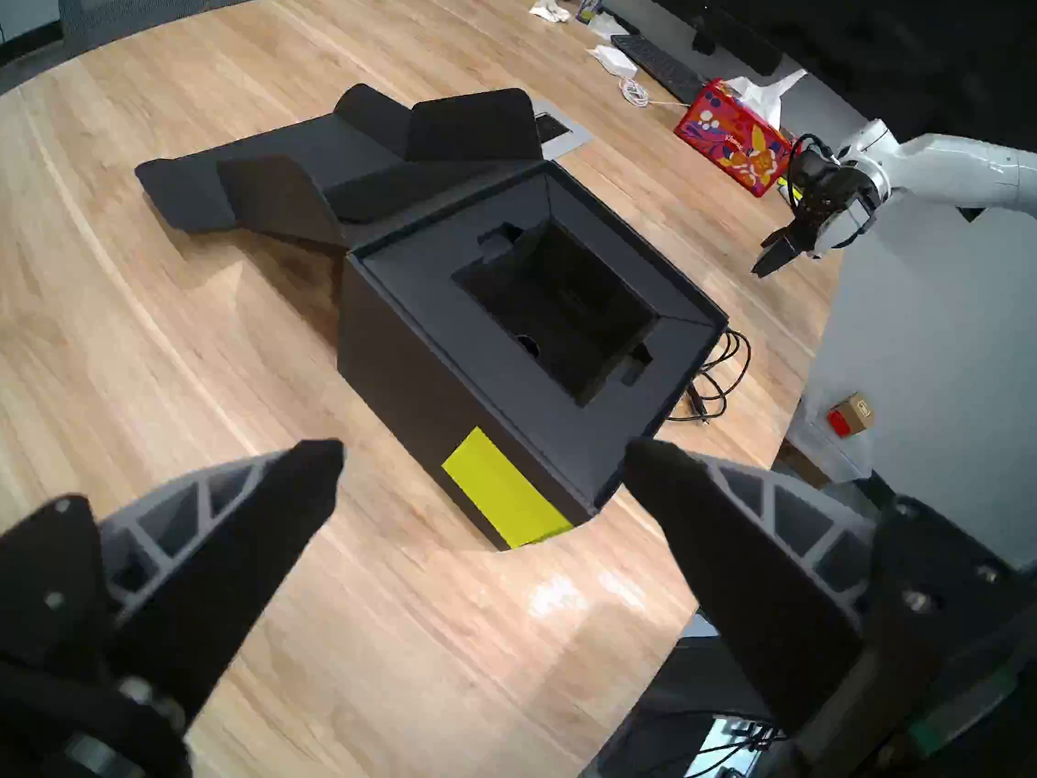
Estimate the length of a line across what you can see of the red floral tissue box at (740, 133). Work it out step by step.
Physical size ≈ 11.9 cm
Opposite edges: (717, 164), (756, 114)
Apparent size = √((756 − 717)² + (164 − 114)²) = 63 px
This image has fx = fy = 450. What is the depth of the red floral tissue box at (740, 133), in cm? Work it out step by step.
Depth = focal length × physical size ÷ apparent size = 450 × 11.9 ÷ 63 = 85.0 cm
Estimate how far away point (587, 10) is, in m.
1.128
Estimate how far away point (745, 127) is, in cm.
81.6
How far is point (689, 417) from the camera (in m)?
0.475
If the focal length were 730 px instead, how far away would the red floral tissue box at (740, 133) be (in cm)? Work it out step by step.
Depth = focal length × physical size ÷ apparent size = 730 × 11.9 ÷ 63 = 137.9 cm
